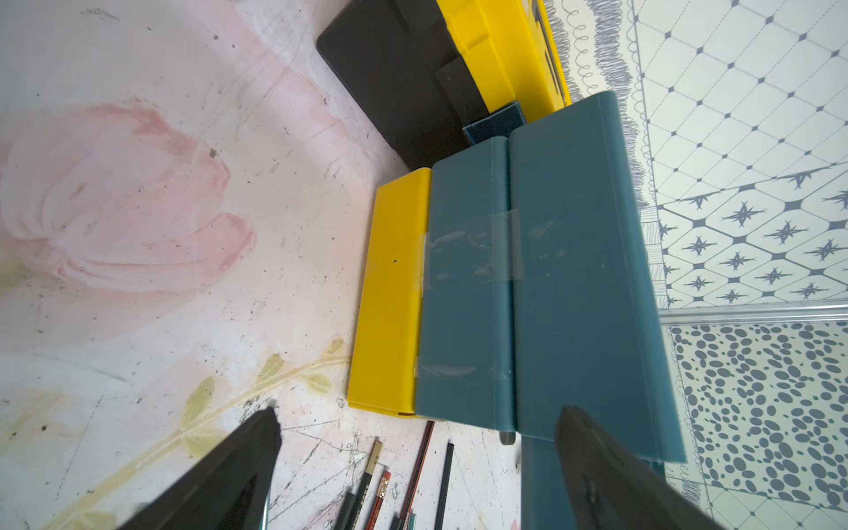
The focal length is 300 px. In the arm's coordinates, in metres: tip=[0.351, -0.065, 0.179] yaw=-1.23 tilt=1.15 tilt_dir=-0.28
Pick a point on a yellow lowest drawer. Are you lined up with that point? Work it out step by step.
Yellow lowest drawer: pixel (381, 389)
Going straight down, the gripper lands at: (217, 404)
Offset right in the image: about 0.098 m
Offset up in the image: about 0.008 m
Image right, in the arm's axes = (cos(yaw), sin(yaw)) = (cos(-1.23), sin(-1.23)) = (0.334, -0.942)
Image up, in the arm's axes = (-sin(yaw), cos(yaw)) = (0.942, 0.334)
Move = offset right * image right + offset up * image up = 0.098 * (0.334, -0.942) + 0.008 * (0.942, 0.334) = (0.040, -0.090) m
New position = tip + move = (0.351, -0.065) + (0.040, -0.090) = (0.391, -0.155) m
Distance to move = sqrt(0.040^2 + (-0.090)^2) = 0.098 m
Lined up (within 0.02 m)? 0.098 >= 0.02, so no
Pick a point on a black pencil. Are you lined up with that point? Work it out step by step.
Black pencil: pixel (448, 455)
Going straight down, the gripper lands at: (217, 404)
Offset right in the image: about 0.272 m
Offset up in the image: about -0.069 m
Image right, in the arm's axes = (cos(yaw), sin(yaw)) = (cos(-1.23), sin(-1.23)) = (0.334, -0.942)
Image up, in the arm's axes = (-sin(yaw), cos(yaw)) = (0.942, 0.334)
Move = offset right * image right + offset up * image up = 0.272 * (0.334, -0.942) + (-0.069) * (0.942, 0.334) = (0.026, -0.279) m
New position = tip + move = (0.351, -0.065) + (0.026, -0.279) = (0.377, -0.344) m
Distance to move = sqrt(0.026^2 + (-0.279)^2) = 0.280 m
Lined up (within 0.02 m)? 0.280 >= 0.02, so no
